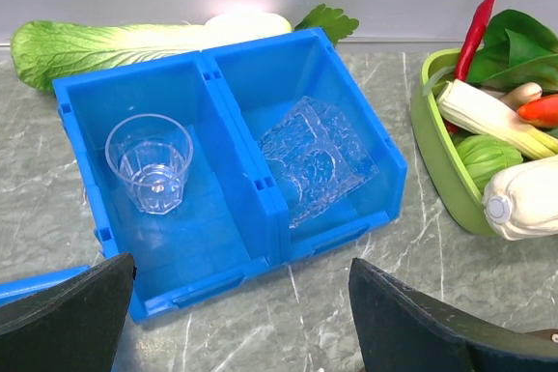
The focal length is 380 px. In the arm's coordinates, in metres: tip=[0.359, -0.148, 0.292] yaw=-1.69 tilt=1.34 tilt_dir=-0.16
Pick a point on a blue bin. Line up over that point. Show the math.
Blue bin: pixel (228, 235)
Spot straight below the gripper: (203, 350)
Offset right in the picture ≈ 0.019 m
Offset up in the picture ≈ 0.129 m
Picture right, in the arm's axes = (cos(yaw), sin(yaw)) = (cos(-1.69), sin(-1.69)) = (-0.119, -0.993)
Picture up, in the arm's axes = (-sin(yaw), cos(yaw)) = (0.993, -0.119)
Move = offset right × picture right + offset up × picture up = 0.019 × (-0.119, -0.993) + 0.129 × (0.993, -0.119) = (0.126, -0.034) m
Target = tip + move = (0.359, -0.148) + (0.126, -0.034) = (0.485, -0.182) m
Distance to move = √(0.126² + (-0.034)²) = 0.131 m
Already lined up (within 0.02 m)? 0.131 ≥ 0.02, so no
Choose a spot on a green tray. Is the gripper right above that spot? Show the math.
Green tray: pixel (461, 198)
Spot straight below the gripper: (203, 350)
Offset right in the picture ≈ 0.301 m
Offset up in the picture ≈ 0.180 m
Picture right, in the arm's axes = (cos(yaw), sin(yaw)) = (cos(-1.69), sin(-1.69)) = (-0.119, -0.993)
Picture up, in the arm's axes = (-sin(yaw), cos(yaw)) = (0.993, -0.119)
Move = offset right × picture right + offset up × picture up = 0.301 × (-0.119, -0.993) + 0.180 × (0.993, -0.119) = (0.143, -0.320) m
Target = tip + move = (0.359, -0.148) + (0.143, -0.320) = (0.502, -0.468) m
Distance to move = √(0.143² + (-0.320)²) = 0.350 m
Lined up (within 0.02 m)? 0.350 ≥ 0.02, so no
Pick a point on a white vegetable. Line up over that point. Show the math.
White vegetable: pixel (523, 201)
Spot straight below the gripper: (203, 350)
Offset right in the picture ≈ 0.291 m
Offset up in the picture ≈ 0.128 m
Picture right, in the arm's axes = (cos(yaw), sin(yaw)) = (cos(-1.69), sin(-1.69)) = (-0.119, -0.993)
Picture up, in the arm's axes = (-sin(yaw), cos(yaw)) = (0.993, -0.119)
Move = offset right × picture right + offset up × picture up = 0.291 × (-0.119, -0.993) + 0.128 × (0.993, -0.119) = (0.092, -0.304) m
Target = tip + move = (0.359, -0.148) + (0.092, -0.304) = (0.451, -0.452) m
Distance to move = √(0.092² + (-0.304)²) = 0.318 m
Already lined up (within 0.02 m)? 0.318 ≥ 0.02, so no
